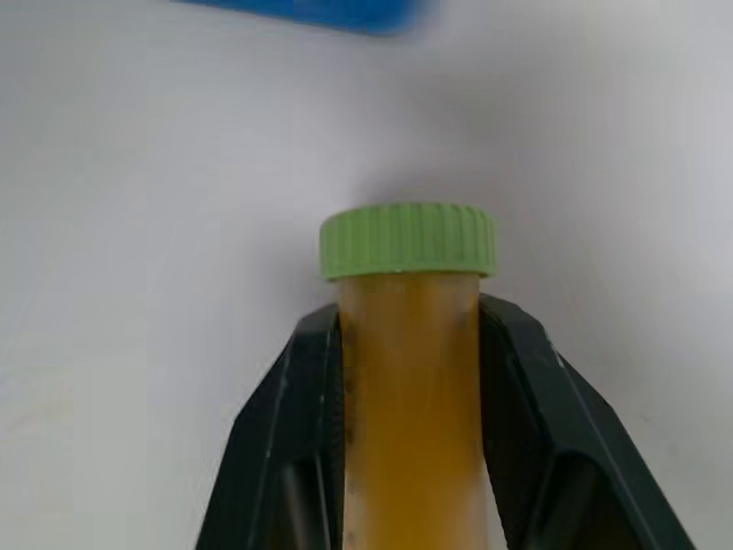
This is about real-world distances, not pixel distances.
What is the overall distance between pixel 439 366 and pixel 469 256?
0.02 m

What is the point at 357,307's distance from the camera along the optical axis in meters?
0.08

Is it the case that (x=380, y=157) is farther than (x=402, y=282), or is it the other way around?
(x=380, y=157)

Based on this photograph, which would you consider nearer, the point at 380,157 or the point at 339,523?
the point at 339,523

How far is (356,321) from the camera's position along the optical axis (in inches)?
3.23

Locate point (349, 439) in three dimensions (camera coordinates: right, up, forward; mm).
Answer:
(-2, -29, 81)

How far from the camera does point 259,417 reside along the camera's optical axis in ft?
0.21

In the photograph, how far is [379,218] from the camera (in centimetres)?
7.8

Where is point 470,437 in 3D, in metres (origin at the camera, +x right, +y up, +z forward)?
(0.019, -0.029, 0.080)

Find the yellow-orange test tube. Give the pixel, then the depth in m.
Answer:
(410, 378), 0.077 m

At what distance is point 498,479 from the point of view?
0.07 metres

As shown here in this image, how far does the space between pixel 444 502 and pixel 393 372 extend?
0.079ft

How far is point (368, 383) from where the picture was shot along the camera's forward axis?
0.08m

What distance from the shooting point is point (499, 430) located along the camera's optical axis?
7.4 centimetres

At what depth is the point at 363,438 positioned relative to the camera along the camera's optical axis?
0.260 feet

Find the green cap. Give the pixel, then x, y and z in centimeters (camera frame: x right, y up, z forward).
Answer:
(408, 240), at (0.8, 0.6, 7.6)

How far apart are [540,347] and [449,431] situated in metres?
0.02

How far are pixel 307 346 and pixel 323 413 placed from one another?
0.01 metres

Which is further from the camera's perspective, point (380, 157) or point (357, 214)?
point (380, 157)
